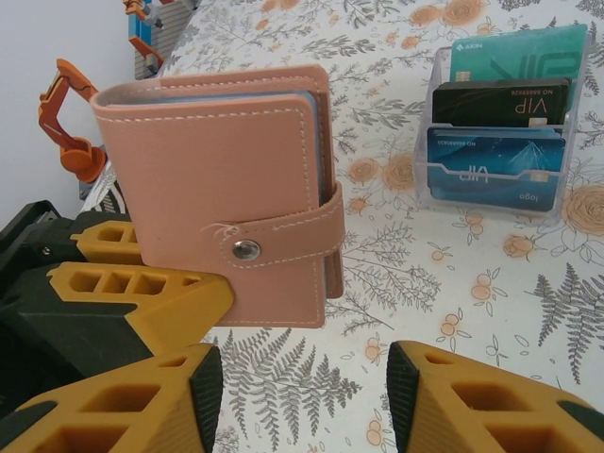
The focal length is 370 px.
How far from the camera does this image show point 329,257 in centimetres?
14.6

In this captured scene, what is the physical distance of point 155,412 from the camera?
61mm

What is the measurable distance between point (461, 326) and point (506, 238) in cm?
7.6

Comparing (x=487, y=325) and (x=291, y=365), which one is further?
(x=291, y=365)

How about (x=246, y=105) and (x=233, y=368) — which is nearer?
(x=246, y=105)

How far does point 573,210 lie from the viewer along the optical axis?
0.27 m

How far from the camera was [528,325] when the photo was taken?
25.6 centimetres

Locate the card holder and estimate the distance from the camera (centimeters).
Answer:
(222, 198), 12.5 centimeters

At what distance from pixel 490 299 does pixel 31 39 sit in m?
0.70

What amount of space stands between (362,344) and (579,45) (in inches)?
10.44

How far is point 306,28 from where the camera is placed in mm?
501

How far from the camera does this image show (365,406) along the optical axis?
28.3 centimetres

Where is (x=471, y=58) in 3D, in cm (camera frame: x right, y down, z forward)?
(13.1, -13.0, 28.7)

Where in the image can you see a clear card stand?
(500, 142)

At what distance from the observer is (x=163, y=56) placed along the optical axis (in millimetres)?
735

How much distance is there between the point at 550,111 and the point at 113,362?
0.30 meters

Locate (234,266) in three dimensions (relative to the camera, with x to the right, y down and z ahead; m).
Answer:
(-0.026, 0.016, 0.143)

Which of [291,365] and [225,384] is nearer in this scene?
[291,365]

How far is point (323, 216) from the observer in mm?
127
